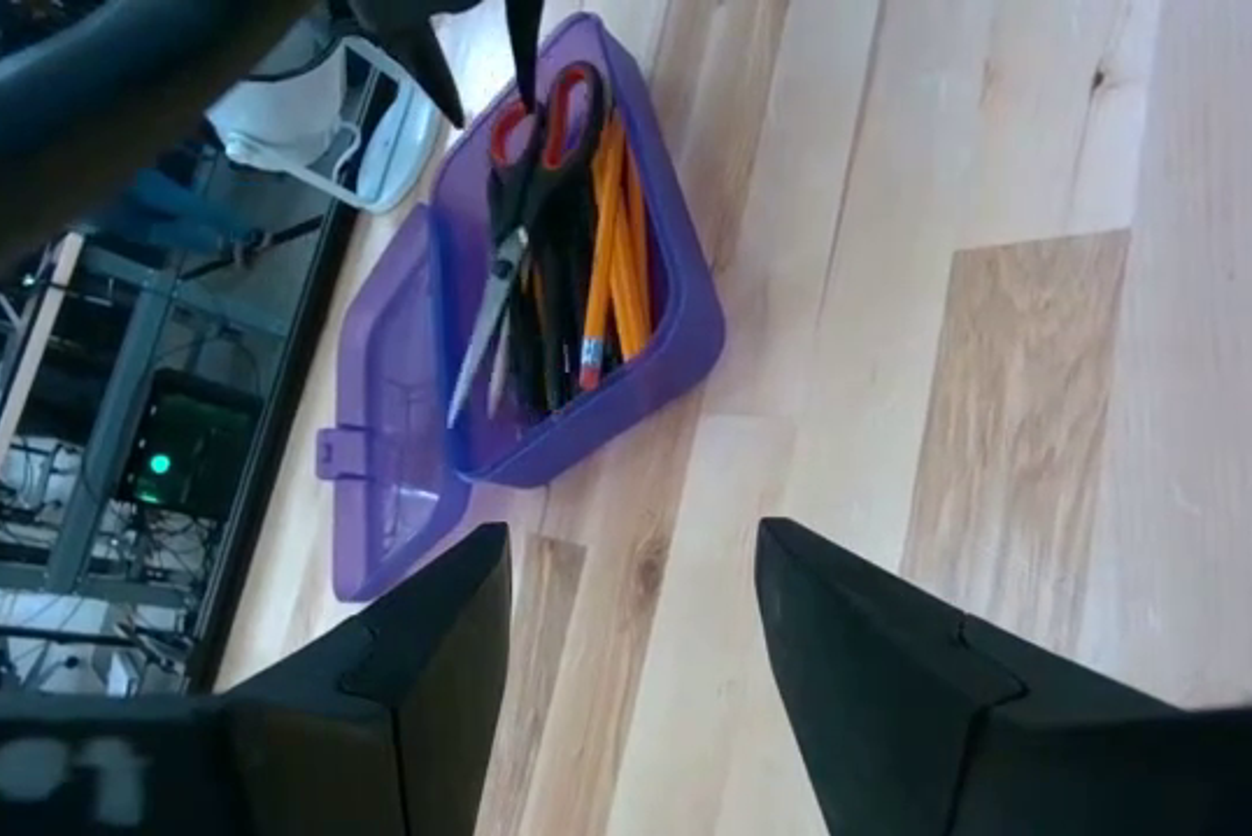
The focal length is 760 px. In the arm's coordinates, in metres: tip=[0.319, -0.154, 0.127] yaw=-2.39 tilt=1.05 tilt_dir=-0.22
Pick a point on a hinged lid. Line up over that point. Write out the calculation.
Hinged lid: at (392, 420)
Where the gripper would land: (982, 662)
Error right in the picture ≈ -0.316 m
Error up in the picture ≈ 0.183 m
Picture right, in the arm's axes = (cos(yaw), sin(yaw)) = (cos(-2.39), sin(-2.39)) = (-0.731, -0.683)
Picture up, in the arm's axes = (-sin(yaw), cos(yaw)) = (0.683, -0.731)
Move = error right × picture right + error up × picture up = -0.316 × (-0.731, -0.683) + 0.183 × (0.683, -0.731) = (0.356, 0.082) m
New position = tip + move = (0.319, -0.154) + (0.356, 0.082) = (0.675, -0.072) m
Length of the move = √(0.356² + 0.082²) = 0.365 m
Lined up to begin with (within 0.02 m)? 0.365 ≥ 0.02, so no
